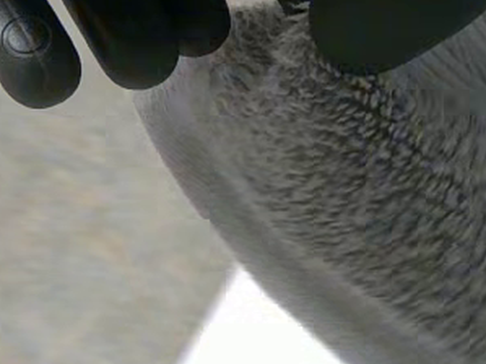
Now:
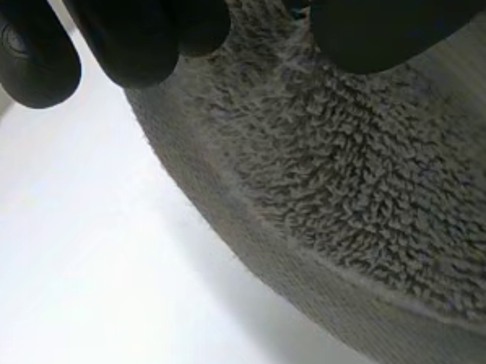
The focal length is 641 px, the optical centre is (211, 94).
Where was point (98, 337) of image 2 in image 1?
out of view
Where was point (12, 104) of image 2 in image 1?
[222, 289]
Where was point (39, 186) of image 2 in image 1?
out of view
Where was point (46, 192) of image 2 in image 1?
out of view
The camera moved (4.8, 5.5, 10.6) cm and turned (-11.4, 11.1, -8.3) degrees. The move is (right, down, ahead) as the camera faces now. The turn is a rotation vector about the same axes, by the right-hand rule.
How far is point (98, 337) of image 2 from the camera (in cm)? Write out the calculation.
Match in image 1: out of view, so can't triangulate
Depth by eye ~ 29.6 cm
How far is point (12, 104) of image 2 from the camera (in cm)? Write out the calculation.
Match in image 1: (222, 289)
Lens distortion: small
Without the rotation = (222, 289) rotated by (11.4, -11.1, 8.3) degrees = (80, 149)
Shift in x = 80 - 12 = 68 px
Pixels from centre = 80 - 211 = -131 px
Depth = (focal length * move right - pixels from centre * move ahead) / shift = (641 * 4.8 - (-131) * 10.6) / 68 = (3076.8 - (-1388.6)) / 68 = 4465.4 / 68 = 65.7 cm
